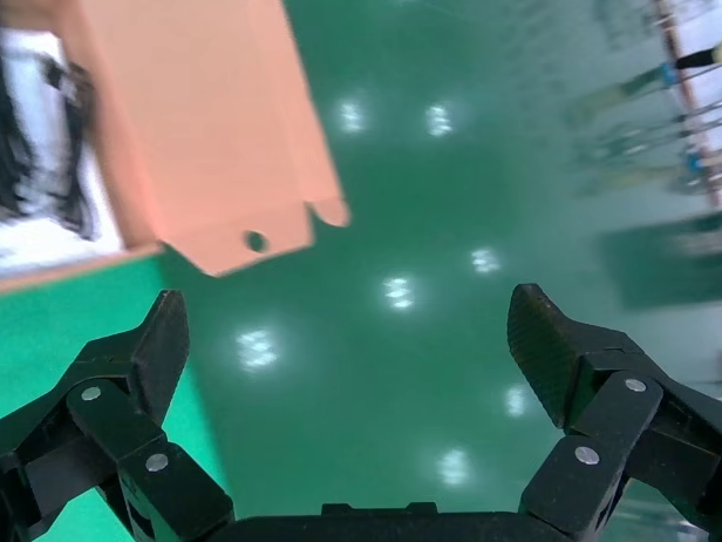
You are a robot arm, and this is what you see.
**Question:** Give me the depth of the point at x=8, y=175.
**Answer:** About 39 centimeters from the camera.

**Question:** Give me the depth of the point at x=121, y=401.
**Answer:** About 9 centimeters from the camera.

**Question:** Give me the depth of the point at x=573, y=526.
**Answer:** About 7 centimeters from the camera.

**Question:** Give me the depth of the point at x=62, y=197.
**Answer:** About 42 centimeters from the camera.

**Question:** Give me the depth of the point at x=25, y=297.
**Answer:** About 39 centimeters from the camera.

